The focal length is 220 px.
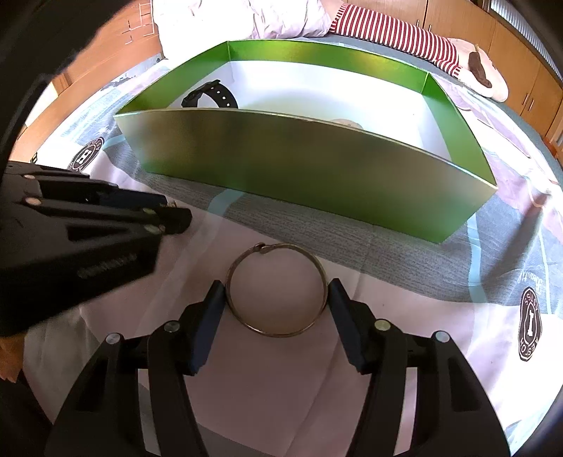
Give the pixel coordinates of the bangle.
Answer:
(278, 290)

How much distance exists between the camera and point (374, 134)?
86mm

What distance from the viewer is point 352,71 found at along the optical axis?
206 millimetres

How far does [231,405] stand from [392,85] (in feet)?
1.14

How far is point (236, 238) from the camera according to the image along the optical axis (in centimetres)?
14.1

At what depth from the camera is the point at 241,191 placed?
16.0 centimetres

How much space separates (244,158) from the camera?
0.13m

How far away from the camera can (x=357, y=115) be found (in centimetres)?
21.5

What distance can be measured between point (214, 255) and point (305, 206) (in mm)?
71

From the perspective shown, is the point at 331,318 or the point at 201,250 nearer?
the point at 331,318

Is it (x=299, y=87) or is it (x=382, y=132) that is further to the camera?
(x=299, y=87)

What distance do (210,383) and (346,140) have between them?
14.9 centimetres

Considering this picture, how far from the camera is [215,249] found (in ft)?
0.45

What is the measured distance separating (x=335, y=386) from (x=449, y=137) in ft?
0.69

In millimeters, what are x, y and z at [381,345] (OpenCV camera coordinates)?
(39, 43, 66)

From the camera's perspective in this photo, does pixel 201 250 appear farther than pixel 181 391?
Yes

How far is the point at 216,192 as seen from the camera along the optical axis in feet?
0.53

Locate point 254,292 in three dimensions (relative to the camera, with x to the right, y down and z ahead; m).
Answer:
(-0.014, 0.037, 0.124)
